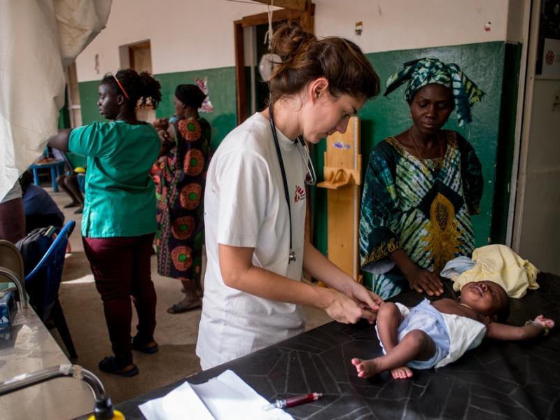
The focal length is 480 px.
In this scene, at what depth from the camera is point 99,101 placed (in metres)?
2.58

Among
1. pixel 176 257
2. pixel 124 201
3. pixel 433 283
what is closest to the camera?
pixel 433 283

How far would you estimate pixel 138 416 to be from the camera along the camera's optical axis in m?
1.06

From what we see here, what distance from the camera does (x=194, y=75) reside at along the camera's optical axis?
5.17m

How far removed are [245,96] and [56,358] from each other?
3.53 meters

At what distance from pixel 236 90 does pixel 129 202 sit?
2368mm

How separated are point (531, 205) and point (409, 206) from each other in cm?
159

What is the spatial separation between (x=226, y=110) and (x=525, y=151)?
2874 millimetres

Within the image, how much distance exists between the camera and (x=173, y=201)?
349cm

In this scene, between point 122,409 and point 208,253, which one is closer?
point 122,409

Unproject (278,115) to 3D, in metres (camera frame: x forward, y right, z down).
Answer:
(1.36, -0.01, -0.27)

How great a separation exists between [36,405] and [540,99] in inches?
120

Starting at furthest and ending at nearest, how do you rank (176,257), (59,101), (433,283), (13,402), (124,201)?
(176,257)
(124,201)
(433,283)
(13,402)
(59,101)

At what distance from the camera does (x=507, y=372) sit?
4.17 ft

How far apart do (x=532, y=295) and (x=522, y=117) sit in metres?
1.54

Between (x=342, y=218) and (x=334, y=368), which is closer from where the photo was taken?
(x=334, y=368)

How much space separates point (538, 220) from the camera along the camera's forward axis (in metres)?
3.21

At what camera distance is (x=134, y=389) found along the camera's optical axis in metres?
2.72

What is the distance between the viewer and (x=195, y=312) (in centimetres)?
378

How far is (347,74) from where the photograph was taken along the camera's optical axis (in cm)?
125

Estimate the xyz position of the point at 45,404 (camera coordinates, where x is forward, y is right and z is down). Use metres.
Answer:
(1.28, -0.63, 0.52)

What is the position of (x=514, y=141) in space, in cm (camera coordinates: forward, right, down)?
(296, 145, -43)

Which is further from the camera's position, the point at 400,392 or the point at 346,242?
the point at 346,242
